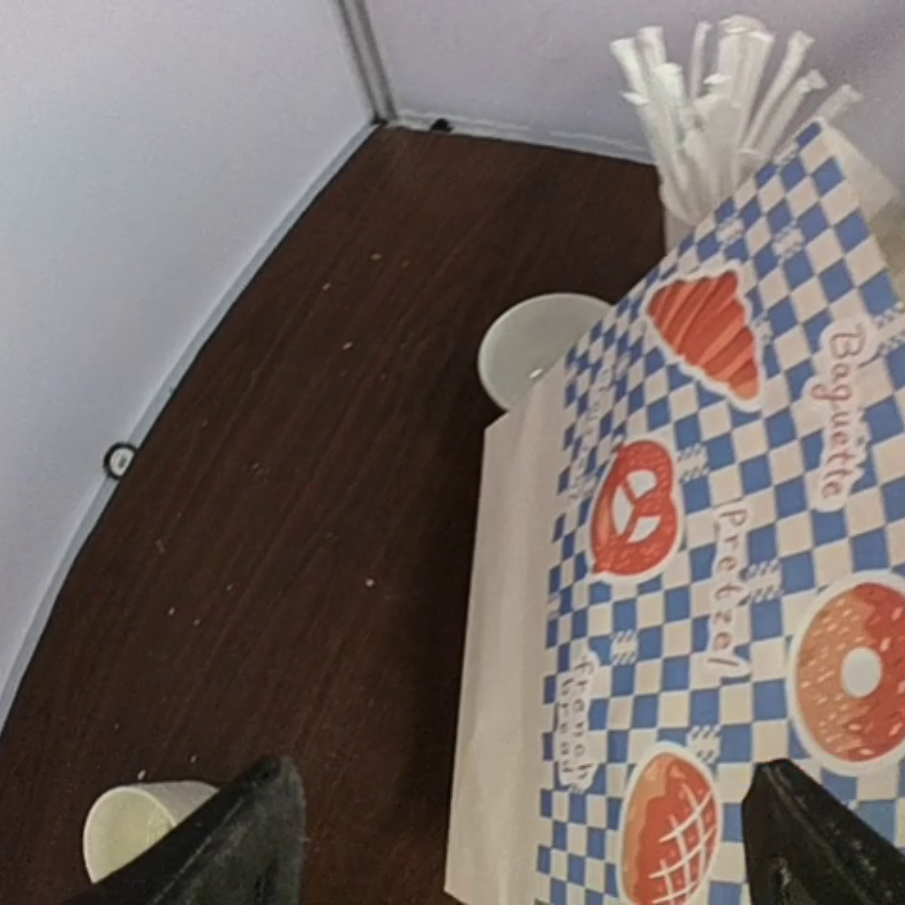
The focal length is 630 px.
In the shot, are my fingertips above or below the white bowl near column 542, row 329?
Below.
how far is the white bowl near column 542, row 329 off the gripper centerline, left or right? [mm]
Right by 13 millimetres.
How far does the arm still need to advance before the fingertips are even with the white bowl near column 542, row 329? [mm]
424 millimetres.
